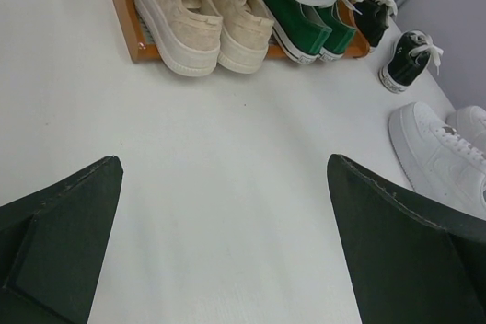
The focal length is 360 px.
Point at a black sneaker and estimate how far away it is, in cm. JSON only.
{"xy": [415, 49], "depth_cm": 74.5}
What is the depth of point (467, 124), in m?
0.693
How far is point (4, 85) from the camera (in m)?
0.420
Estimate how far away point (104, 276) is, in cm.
34.9
